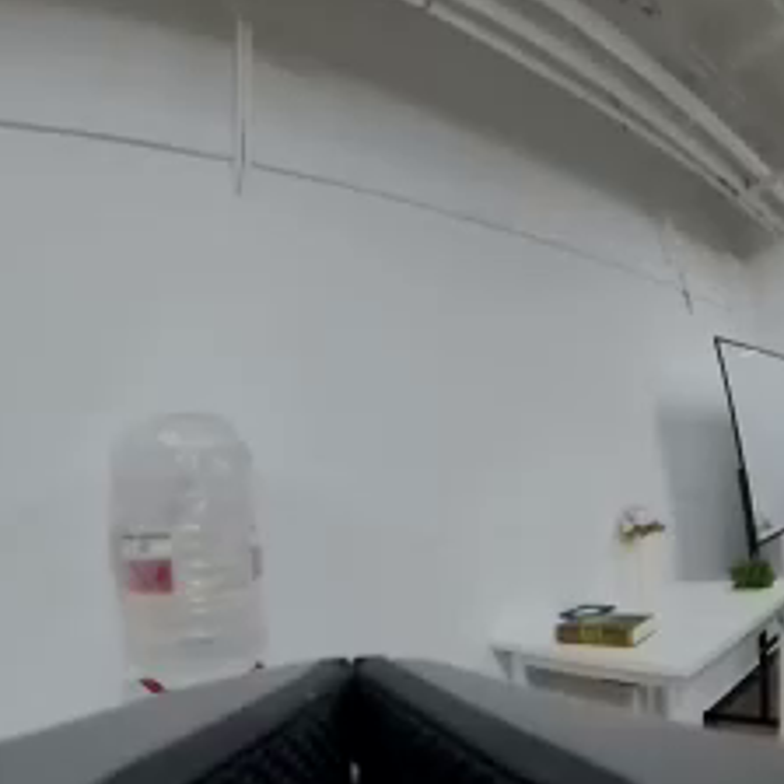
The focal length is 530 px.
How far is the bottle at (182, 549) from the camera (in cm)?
92.7
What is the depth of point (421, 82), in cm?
183.9
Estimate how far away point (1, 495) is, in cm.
92.3
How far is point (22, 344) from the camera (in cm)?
100.3
